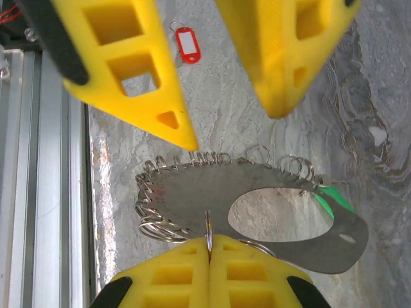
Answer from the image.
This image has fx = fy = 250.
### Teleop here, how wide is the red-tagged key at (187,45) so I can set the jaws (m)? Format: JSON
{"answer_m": 0.023}

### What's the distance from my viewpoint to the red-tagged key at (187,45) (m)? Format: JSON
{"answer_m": 0.281}

